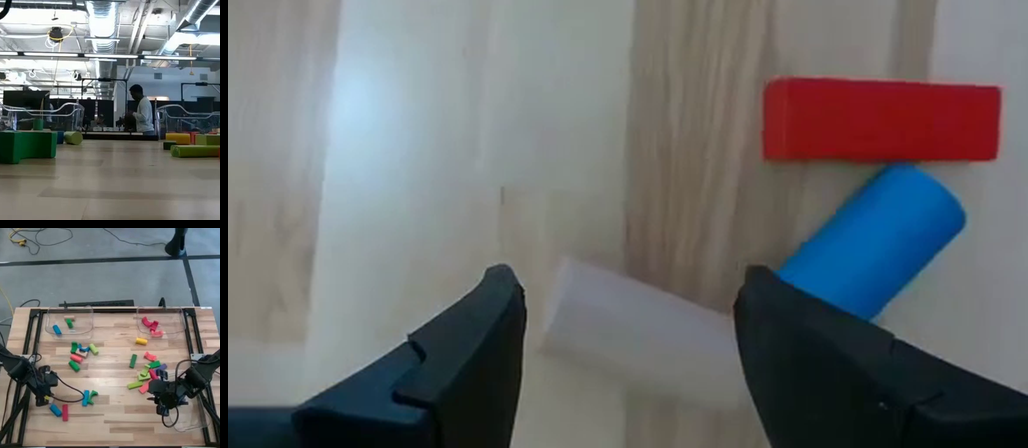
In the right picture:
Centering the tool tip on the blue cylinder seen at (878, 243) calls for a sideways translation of 8.0 cm to the right.
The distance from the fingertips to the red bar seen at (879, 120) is 11.6 cm.
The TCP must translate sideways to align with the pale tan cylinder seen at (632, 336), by 0.7 cm to the right.
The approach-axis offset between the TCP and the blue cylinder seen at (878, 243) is 5.6 cm.
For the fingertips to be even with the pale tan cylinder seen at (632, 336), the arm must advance 5.2 cm.
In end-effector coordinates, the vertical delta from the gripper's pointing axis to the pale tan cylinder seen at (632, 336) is 4.4 cm down.
